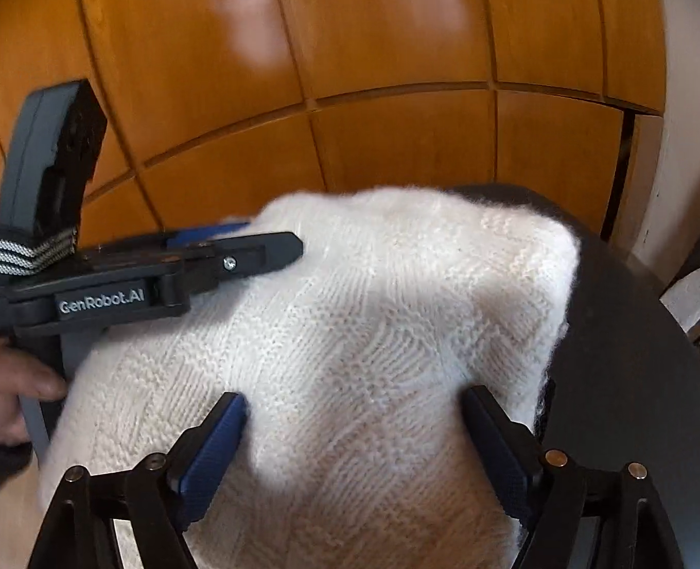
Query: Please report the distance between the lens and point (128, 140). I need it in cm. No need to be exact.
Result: 50
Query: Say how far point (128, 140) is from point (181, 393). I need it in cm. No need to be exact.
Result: 66
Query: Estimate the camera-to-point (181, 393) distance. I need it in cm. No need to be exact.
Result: 11
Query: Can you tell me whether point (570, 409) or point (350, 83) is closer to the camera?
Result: point (570, 409)
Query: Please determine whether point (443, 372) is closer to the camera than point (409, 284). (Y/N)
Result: Y
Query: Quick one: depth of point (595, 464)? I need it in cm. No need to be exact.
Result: 16
